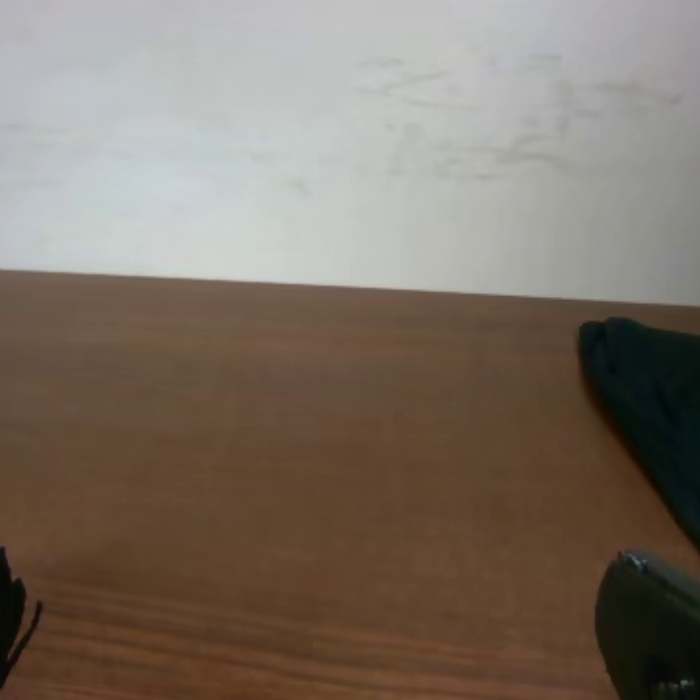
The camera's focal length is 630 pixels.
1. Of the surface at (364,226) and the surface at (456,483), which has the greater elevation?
the surface at (364,226)
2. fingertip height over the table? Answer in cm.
~17.6 centimeters
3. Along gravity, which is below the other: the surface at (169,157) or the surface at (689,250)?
the surface at (689,250)
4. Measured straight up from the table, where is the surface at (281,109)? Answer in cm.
~16.7 centimeters
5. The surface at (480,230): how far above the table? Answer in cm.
~6.4 centimeters
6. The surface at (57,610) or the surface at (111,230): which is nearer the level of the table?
the surface at (57,610)
